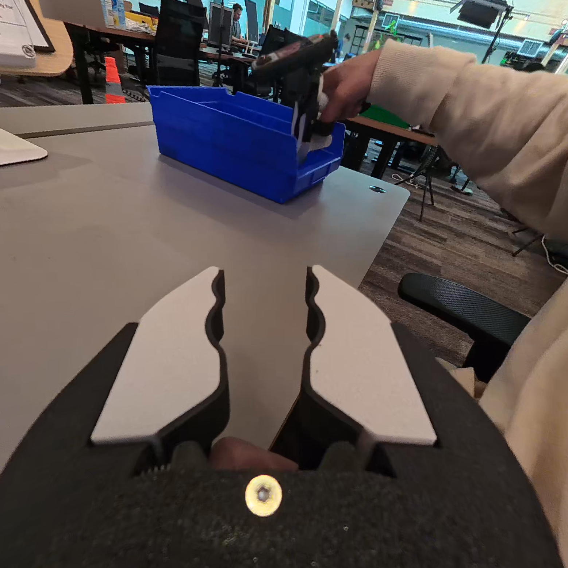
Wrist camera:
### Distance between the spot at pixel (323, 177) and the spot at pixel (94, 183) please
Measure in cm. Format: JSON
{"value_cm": 37.6}

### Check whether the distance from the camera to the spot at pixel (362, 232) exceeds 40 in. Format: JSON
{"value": false}

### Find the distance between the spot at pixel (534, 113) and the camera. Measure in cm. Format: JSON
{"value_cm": 36.1}

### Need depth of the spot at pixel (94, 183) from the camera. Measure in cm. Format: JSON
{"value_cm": 39.8}

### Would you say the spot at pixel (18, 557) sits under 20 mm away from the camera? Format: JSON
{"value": false}

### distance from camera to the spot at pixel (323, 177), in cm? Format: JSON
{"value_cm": 55.6}

